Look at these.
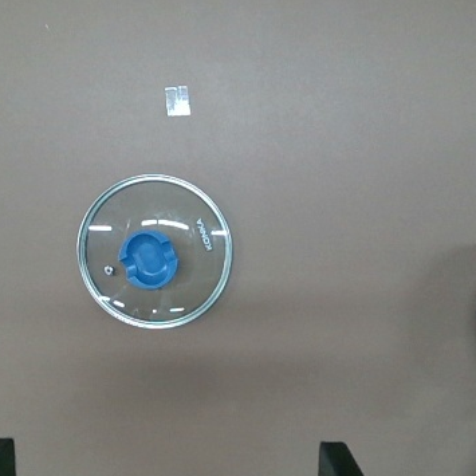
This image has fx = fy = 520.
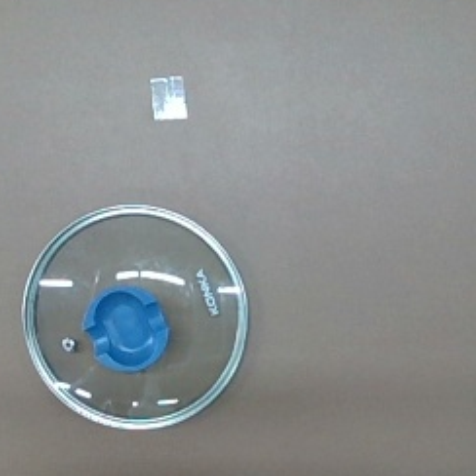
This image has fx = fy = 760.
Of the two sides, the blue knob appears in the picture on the left.
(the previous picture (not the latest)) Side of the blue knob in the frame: left.
